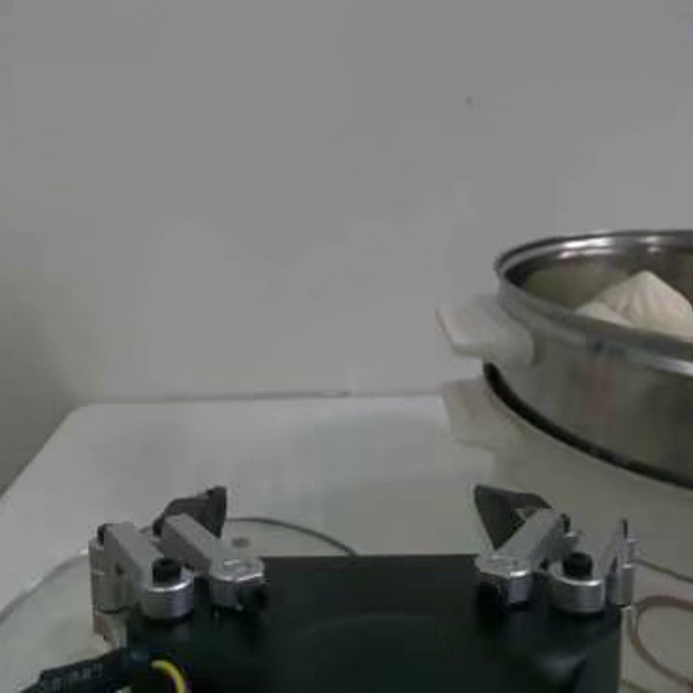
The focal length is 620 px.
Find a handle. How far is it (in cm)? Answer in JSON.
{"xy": [484, 336], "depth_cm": 36.5}
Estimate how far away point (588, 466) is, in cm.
32.9
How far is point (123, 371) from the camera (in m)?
0.727
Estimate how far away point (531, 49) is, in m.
0.606
